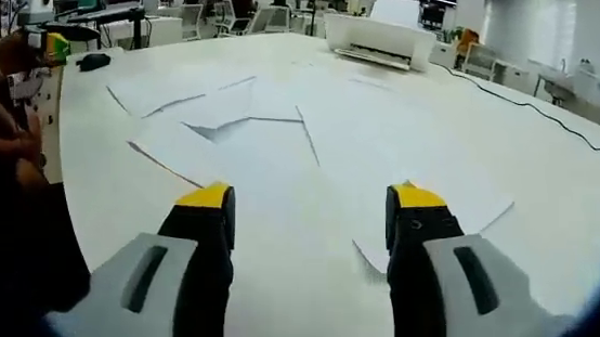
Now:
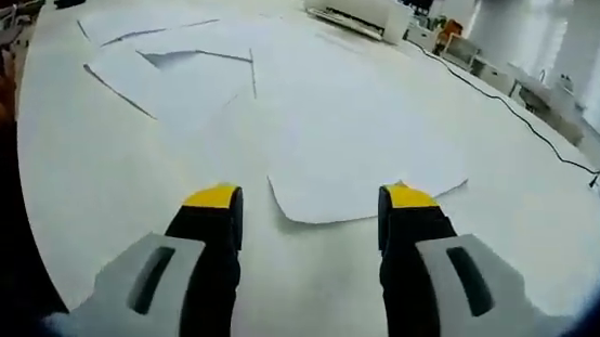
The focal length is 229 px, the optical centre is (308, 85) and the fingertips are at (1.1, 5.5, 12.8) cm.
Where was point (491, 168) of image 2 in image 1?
[531, 184]
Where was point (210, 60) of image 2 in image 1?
[262, 125]
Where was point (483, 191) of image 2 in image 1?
[528, 209]
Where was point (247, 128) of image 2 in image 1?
[320, 195]
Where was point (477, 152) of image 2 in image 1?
[517, 171]
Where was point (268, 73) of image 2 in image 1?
[319, 130]
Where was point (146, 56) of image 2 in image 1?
[195, 129]
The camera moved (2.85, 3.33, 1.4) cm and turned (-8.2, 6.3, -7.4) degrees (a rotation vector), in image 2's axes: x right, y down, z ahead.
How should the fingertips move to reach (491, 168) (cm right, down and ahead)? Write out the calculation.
In image 1: (531, 184)
Lens distortion: too large to triangulate
Depth ≈ 21.5 cm
Right of the camera ≈ 24.1 cm
Down from the camera ≈ 10.9 cm
Offset = (right, down, depth) − fingertips = (24.1, 10.9, 21.5) − (1.1, 5.5, 12.8) = (23.0, 5.4, 8.7) cm
If I closed now, would that point be between the fingertips? no
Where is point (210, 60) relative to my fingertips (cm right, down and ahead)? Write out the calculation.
In image 1: (262, 125)
Lens distortion: too large to triangulate
Depth ≈ 27.0 cm
Right of the camera ≈ -12.4 cm
Down from the camera ≈ -3.3 cm
Offset = (right, down, depth) − fingertips = (-12.4, -3.3, 27.0) − (1.1, 5.5, 12.8) = (-13.5, -8.8, 14.2) cm
If I closed now, would that point be between the fingertips? no
